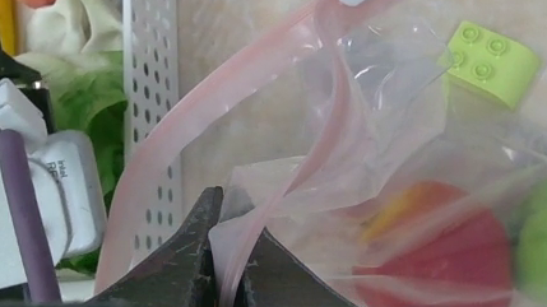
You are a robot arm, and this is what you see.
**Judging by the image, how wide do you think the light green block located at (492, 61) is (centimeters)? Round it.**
5 cm

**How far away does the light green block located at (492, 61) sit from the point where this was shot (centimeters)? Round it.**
32 cm

